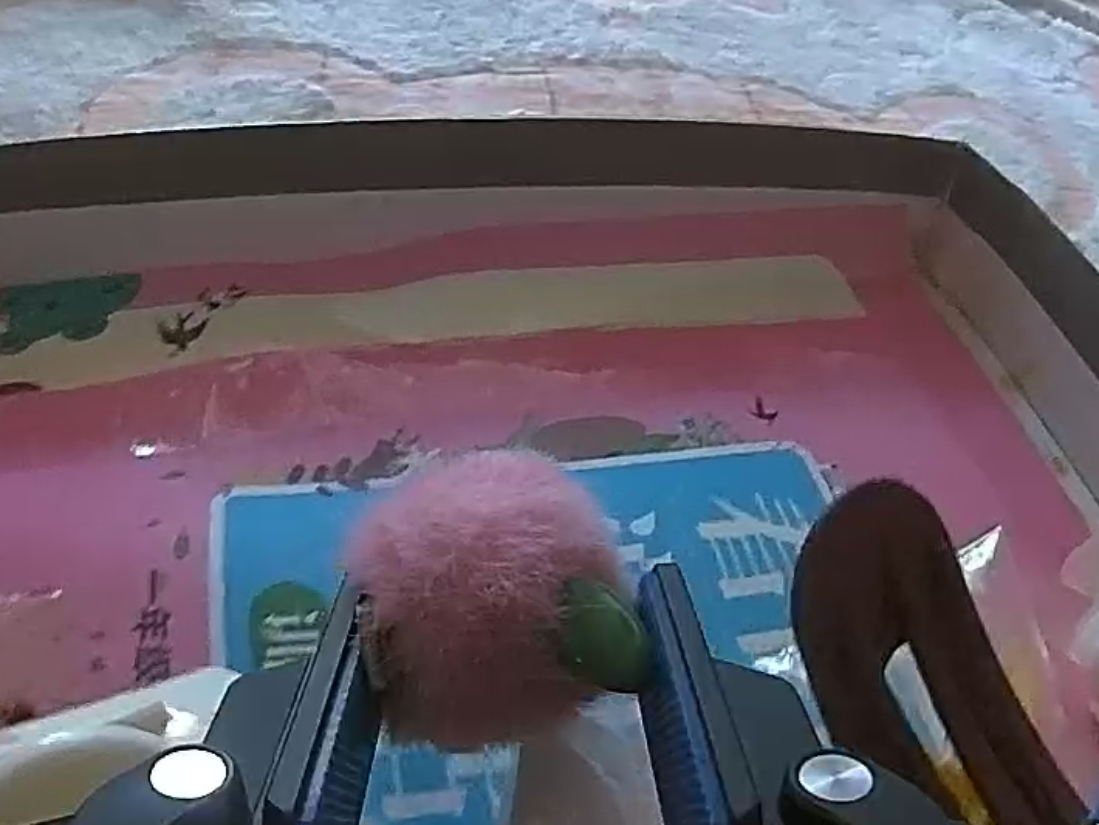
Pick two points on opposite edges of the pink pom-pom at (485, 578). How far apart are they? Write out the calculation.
Real size ≈ 3.4 cm
Edges: (452, 460), (529, 734)
Size in pixels = sqrt((529 - 452)^2 + (734 - 460)^2) = 285 px
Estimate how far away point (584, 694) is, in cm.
10.4
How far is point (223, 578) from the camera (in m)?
0.16
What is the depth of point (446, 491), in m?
0.11
